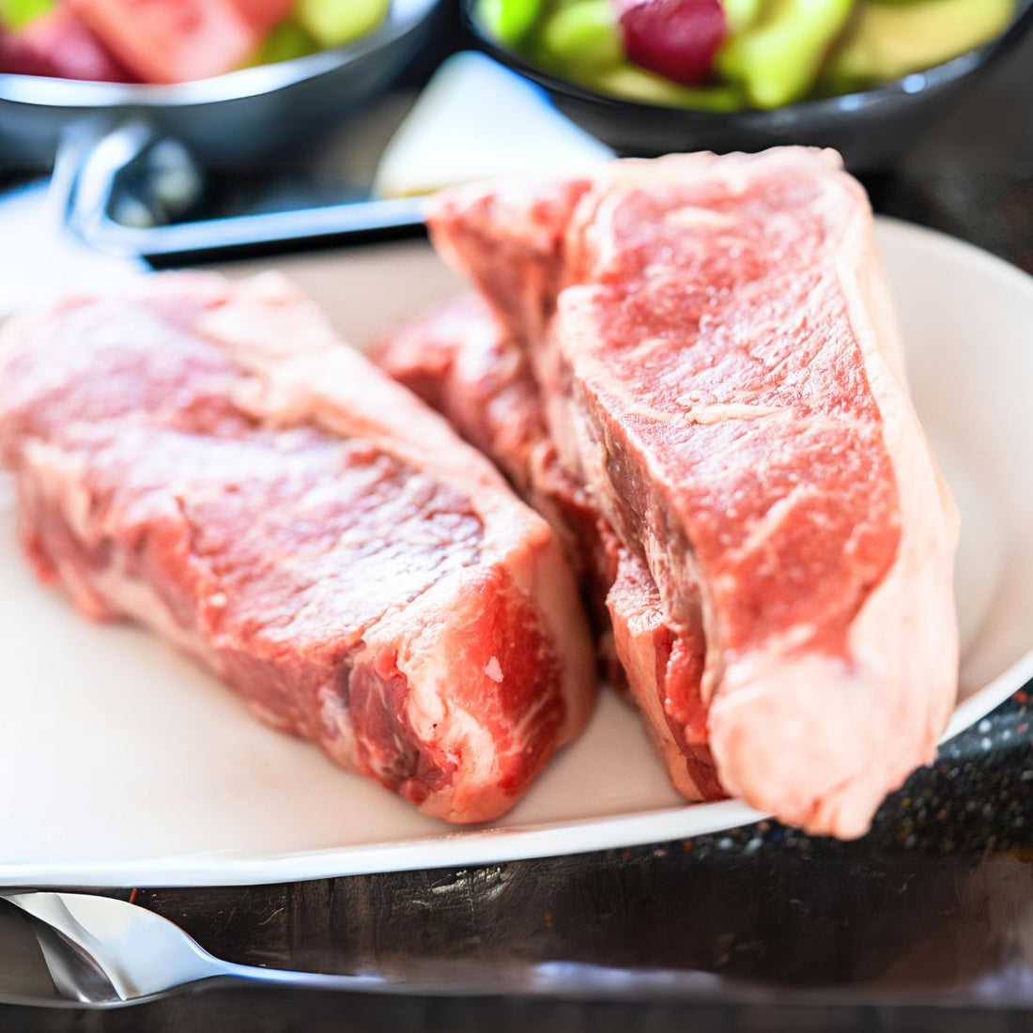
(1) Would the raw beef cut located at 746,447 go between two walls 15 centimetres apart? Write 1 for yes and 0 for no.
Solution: 1
